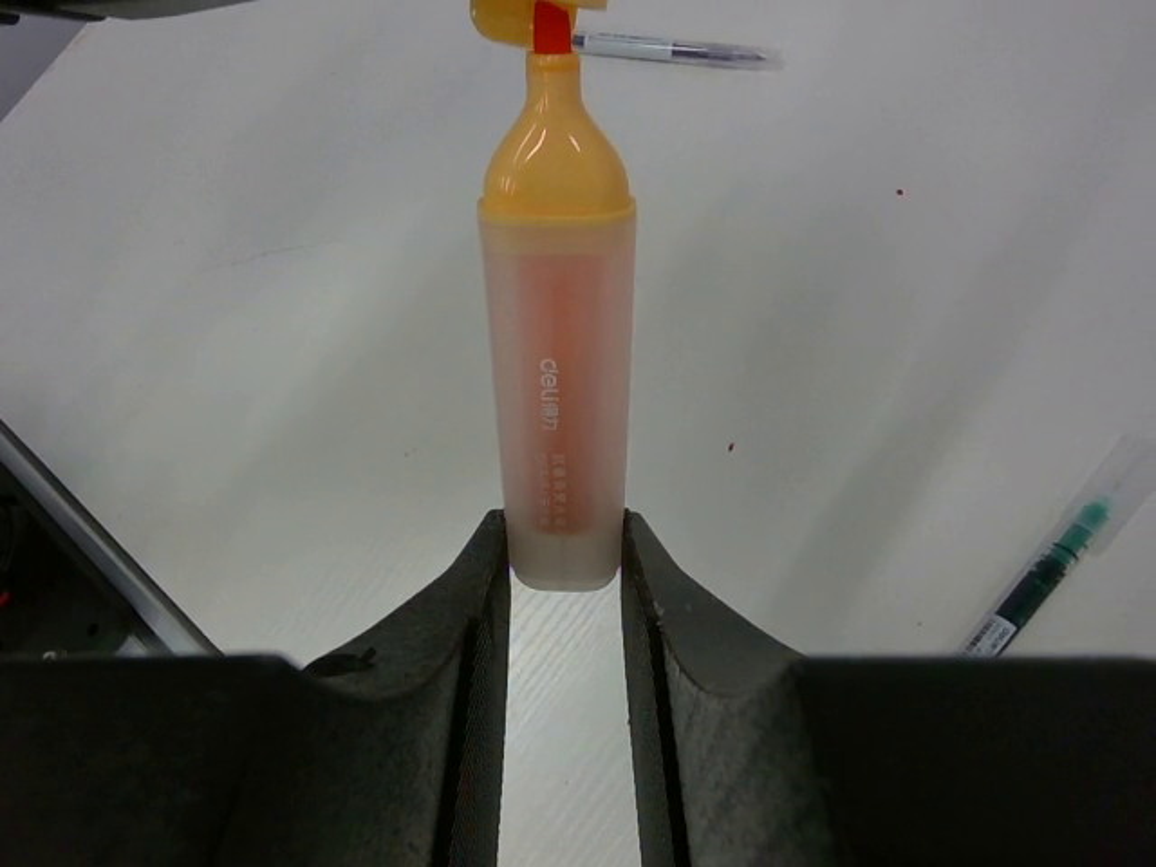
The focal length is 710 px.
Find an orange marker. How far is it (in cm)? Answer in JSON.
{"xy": [555, 208], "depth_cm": 10.3}
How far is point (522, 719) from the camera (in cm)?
28.2
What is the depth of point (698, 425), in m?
0.299
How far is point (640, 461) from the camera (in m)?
0.300
